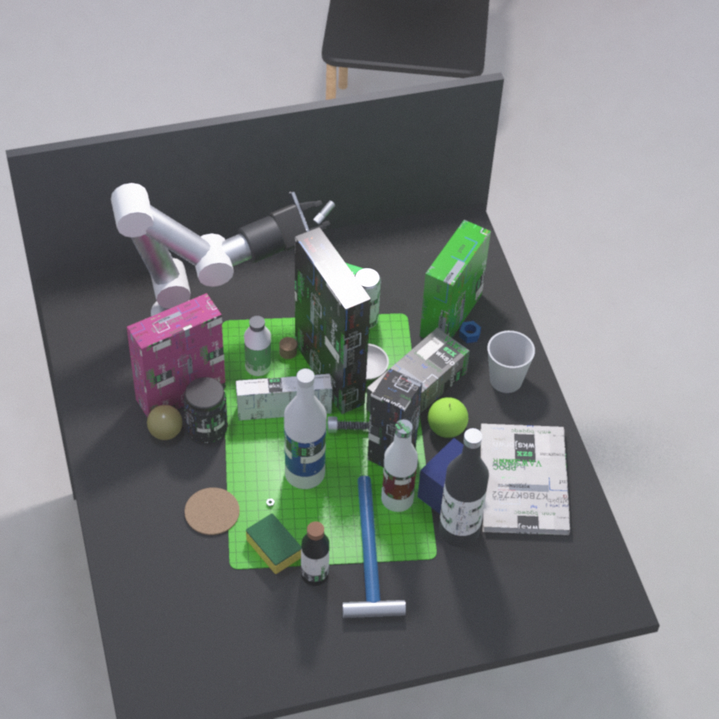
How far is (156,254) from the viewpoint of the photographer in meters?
3.094

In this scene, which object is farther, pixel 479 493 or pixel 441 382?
pixel 441 382

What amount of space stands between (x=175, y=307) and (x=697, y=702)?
158.5 centimetres

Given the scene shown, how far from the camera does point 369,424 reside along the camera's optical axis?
3.128m

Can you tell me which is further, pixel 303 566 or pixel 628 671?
pixel 628 671

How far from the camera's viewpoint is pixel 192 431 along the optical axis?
3093 millimetres

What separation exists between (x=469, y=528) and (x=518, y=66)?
95.85 inches

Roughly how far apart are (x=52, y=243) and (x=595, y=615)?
4.290 feet

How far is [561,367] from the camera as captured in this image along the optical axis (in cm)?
431.2

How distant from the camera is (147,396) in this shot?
10.104 feet

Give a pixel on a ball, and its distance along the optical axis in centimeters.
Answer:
(165, 422), 307.1 centimeters

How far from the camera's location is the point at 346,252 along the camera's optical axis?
3.431 metres

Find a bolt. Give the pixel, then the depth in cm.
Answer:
(345, 425), 312.8 cm

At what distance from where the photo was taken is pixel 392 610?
9.447 ft

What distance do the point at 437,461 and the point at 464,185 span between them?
0.739 meters

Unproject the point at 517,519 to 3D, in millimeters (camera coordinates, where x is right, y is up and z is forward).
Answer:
(292, -296, 3012)

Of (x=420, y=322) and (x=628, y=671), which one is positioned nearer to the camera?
(x=420, y=322)

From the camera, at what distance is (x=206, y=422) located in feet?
10.027

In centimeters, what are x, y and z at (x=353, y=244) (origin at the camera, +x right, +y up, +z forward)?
(-1.3, 24.5, 344.6)
